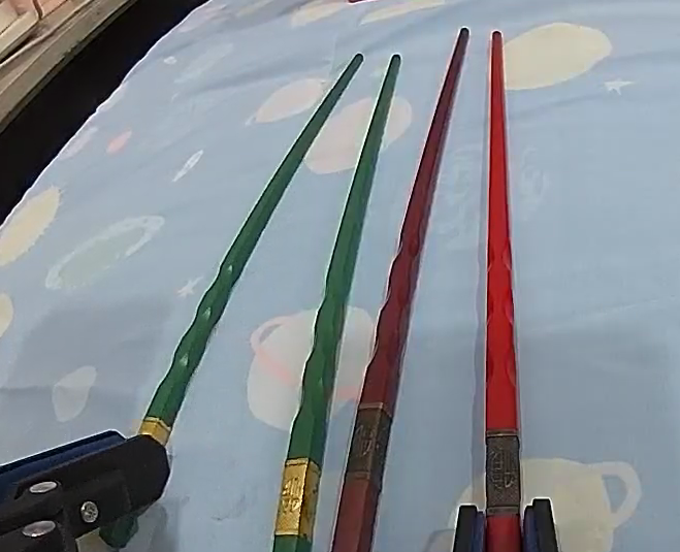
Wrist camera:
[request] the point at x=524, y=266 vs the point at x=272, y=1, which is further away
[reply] The point at x=272, y=1, I'd say.
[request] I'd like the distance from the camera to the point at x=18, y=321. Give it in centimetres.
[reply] About 29 cm.
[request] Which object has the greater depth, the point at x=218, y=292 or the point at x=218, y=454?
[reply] The point at x=218, y=292 is further.
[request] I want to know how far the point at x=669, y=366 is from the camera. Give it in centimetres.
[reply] The depth is 13 cm.
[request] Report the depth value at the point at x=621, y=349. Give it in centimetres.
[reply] Approximately 14 cm.
